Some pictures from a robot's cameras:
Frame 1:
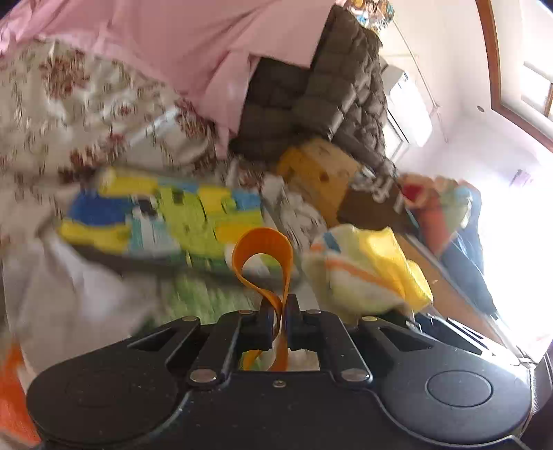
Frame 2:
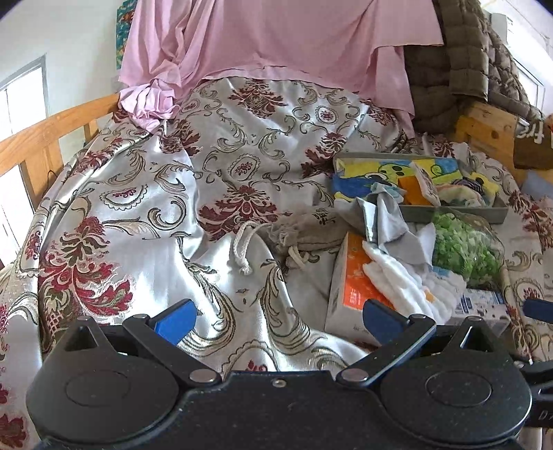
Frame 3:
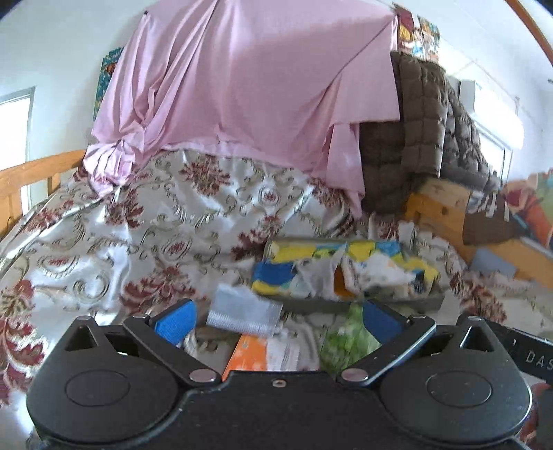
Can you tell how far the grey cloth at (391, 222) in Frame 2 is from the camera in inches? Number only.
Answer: 10.9
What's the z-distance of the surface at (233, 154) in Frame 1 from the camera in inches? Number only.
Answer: 28.6
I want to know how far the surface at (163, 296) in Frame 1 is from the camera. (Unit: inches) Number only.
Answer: 9.5
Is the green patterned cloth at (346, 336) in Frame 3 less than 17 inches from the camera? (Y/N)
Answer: Y
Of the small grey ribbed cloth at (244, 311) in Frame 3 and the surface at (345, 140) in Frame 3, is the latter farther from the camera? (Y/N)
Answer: Y
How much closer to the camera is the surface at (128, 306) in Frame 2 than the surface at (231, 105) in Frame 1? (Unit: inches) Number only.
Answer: 18.6
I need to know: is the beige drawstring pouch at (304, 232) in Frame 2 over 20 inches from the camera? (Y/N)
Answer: N
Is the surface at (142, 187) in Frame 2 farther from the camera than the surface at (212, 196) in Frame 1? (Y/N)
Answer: N
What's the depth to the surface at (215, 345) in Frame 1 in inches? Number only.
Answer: 2.9
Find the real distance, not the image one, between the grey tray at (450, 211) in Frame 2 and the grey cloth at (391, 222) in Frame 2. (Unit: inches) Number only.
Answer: 6.4
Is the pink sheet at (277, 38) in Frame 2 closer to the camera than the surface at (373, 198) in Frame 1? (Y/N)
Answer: N
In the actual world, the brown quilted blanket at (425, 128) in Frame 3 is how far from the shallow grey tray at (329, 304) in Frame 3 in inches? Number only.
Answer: 25.4
